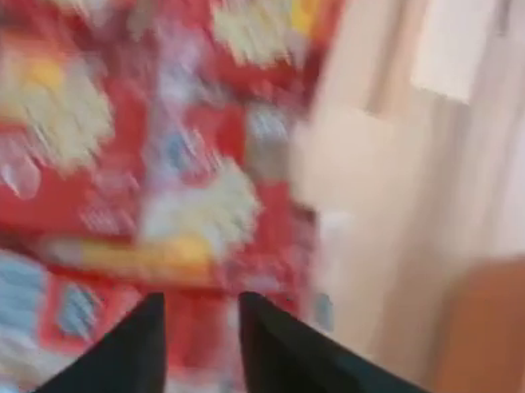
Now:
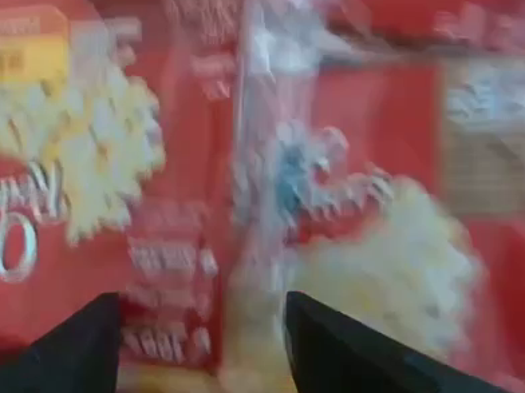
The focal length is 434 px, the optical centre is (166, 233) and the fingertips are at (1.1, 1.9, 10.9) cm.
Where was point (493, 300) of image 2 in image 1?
[266, 221]
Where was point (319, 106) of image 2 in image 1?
[191, 118]
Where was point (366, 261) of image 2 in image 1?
[208, 197]
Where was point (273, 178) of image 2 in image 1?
[168, 150]
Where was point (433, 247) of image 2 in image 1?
[245, 197]
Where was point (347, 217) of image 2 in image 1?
[201, 175]
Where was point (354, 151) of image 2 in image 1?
[206, 143]
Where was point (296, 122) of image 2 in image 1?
[180, 124]
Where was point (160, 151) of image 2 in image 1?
[112, 131]
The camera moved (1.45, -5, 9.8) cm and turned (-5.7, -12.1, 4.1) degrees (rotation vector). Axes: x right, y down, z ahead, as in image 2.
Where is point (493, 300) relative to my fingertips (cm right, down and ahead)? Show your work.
In image 1: (266, 221)
Lens distortion: small
Without the rotation = (266, 221) rotated by (5.7, 12.1, -4.1) degrees = (368, 164)
Parallax in y = 164 - 300 = -136 px
Pixels from centre = 164 - 233 = -69 px
Depth = (focal length · move down - pixels from centre · move ahead) / parallax = (434 · (-5) - (-69) · 9.8) / (-136) = (-2170 - (-676.2)) / (-136) = -1493.8 / (-136) = 11.0 cm
Right of the camera = (x - centre x) · depth / focal length = (493 - 166) · 11.0 / 434 = 8.3 cm
Down from the camera = (y - centre y) · depth / focal length = (300 - 233) · 11.0 / 434 = 1.7 cm
From the fingertips = (right, down, depth) - fingertips = (8.3, 1.7, 11.0) - (1.1, 1.9, 10.9) = (7.2, -0.2, 0.1) cm
Between the fingers? no
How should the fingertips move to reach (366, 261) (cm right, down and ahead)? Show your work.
In image 1: (208, 197)
Lens distortion: small
Without the rotation = (208, 197) rotated by (5.7, 12.1, -4.1) degrees = (301, 144)
Parallax in y = 144 - 261 = -117 px
Pixels from centre = 144 - 233 = -89 px
Depth = (focal length · move down - pixels from centre · move ahead) / parallax = (434 · (-5) - (-89) · 9.8) / (-117) = (-2170 - (-872.2)) / (-117) = -1297.8 / (-117) = 11.1 cm
Right of the camera = (x - centre x) · depth / focal length = (366 - 166) · 11.1 / 434 = 5.1 cm
Down from the camera = (y - centre y) · depth / focal length = (261 - 233) · 11.1 / 434 = 0.7 cm
From the fingertips = (right, down, depth) - fingertips = (5.1, 0.7, 11.1) - (1.1, 1.9, 10.9) = (4.0, -1.2, 0.2) cm
Between the fingers? maybe
